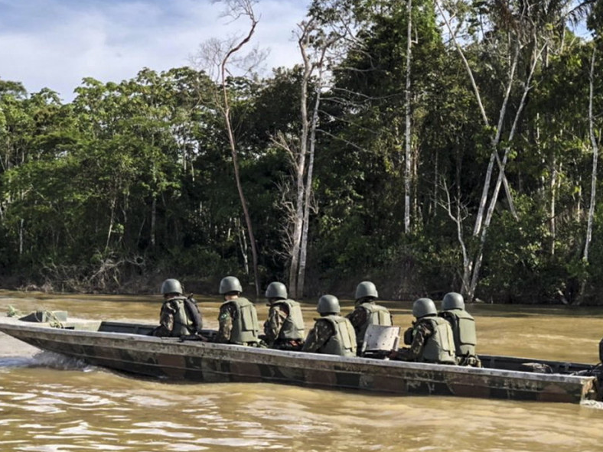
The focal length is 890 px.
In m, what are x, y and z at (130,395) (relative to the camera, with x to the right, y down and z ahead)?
(-2.03, 2.01, 10.60)

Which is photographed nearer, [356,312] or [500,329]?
[356,312]

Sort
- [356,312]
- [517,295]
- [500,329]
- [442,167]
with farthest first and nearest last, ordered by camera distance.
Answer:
[442,167], [517,295], [500,329], [356,312]

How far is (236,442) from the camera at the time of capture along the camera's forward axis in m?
7.69

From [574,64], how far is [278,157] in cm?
1381

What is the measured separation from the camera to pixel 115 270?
38864mm

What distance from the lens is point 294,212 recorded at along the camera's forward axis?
34.6 m

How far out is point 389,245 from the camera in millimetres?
34627

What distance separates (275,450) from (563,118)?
83.2ft

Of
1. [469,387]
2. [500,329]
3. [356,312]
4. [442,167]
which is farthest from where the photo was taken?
[442,167]

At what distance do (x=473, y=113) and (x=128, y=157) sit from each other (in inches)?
576

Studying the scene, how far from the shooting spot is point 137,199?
40155mm

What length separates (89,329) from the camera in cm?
1456

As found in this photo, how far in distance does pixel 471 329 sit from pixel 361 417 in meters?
2.20

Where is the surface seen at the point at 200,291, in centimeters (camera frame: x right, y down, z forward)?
(-423, 275, 3722)

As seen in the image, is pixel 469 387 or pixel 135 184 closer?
pixel 469 387

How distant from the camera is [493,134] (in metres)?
30.7

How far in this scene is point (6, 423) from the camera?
844cm

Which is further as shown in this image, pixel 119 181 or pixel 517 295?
pixel 119 181

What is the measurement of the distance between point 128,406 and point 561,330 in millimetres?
12027

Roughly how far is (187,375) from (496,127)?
891 inches

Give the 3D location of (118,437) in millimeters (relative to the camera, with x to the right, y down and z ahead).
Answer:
(-1597, 1857, 7819)

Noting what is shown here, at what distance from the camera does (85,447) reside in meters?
7.34
